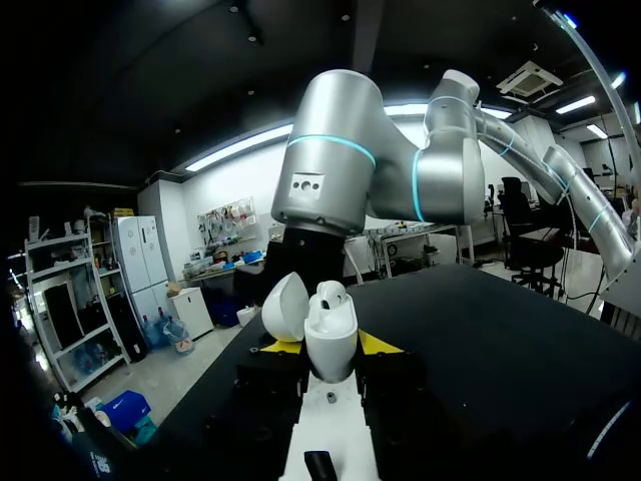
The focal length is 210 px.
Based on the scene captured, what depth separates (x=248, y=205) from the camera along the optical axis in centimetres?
312.1

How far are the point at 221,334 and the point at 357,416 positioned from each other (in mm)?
2671

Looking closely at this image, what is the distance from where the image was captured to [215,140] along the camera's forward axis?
2547 millimetres

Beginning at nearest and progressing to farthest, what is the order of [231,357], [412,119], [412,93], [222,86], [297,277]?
[297,277] < [231,357] < [222,86] < [412,93] < [412,119]

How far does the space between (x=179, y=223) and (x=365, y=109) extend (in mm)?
4015

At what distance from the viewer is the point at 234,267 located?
2.61 metres

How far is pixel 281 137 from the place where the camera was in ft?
9.88

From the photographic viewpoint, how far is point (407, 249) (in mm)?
2946

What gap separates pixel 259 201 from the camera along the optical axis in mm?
3140

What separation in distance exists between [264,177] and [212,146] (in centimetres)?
103.1

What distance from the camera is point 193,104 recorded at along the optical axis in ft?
6.67

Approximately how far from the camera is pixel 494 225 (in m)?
2.84

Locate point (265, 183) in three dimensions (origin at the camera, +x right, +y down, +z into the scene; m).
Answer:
(-1.103, -1.089, 3.113)

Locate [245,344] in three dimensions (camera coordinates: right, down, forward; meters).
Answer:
(-0.205, 0.210, 0.421)

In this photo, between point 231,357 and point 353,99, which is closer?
point 353,99

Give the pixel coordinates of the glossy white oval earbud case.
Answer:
(331, 337)

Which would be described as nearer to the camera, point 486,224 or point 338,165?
point 338,165

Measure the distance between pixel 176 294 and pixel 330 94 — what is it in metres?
2.87
